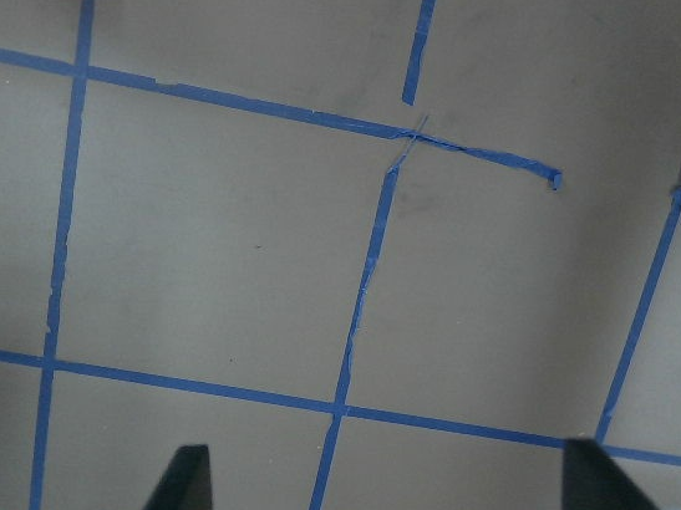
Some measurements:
1. Quick one: depth of the spot at (174,243), in centimeters? Say it as you would aloud.
forty-six centimetres
2. Quick one: depth of the spot at (456,320), in centimeters? Say it as you would aloud.
forty-nine centimetres
3. Quick one: depth of the spot at (121,377), in centimeters? Say it as you would aloud.
forty-eight centimetres
4. Quick one: depth of the spot at (503,447), in centimeters? Say it as you would aloud.
fifty-two centimetres
